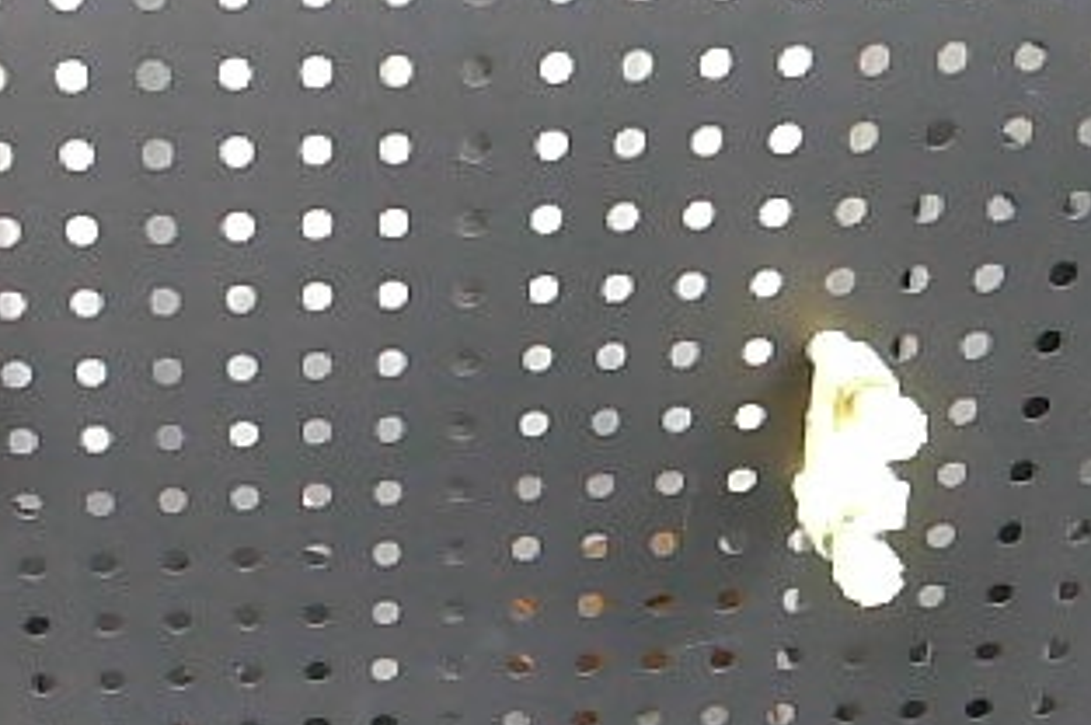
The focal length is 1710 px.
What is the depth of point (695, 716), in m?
0.407
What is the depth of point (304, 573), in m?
0.388
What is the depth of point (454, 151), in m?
0.344
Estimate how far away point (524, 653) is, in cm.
39.8
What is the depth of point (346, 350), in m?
0.363
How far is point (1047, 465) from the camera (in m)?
0.388
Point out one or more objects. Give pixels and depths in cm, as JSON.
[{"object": "black perforated pegboard panel", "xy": [374, 137], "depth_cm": 34.2}]
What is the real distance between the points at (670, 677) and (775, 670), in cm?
2.5
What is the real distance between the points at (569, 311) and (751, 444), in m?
0.053
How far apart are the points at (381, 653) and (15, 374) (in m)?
0.107
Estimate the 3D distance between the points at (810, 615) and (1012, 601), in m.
0.049
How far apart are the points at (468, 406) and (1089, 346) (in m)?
0.137
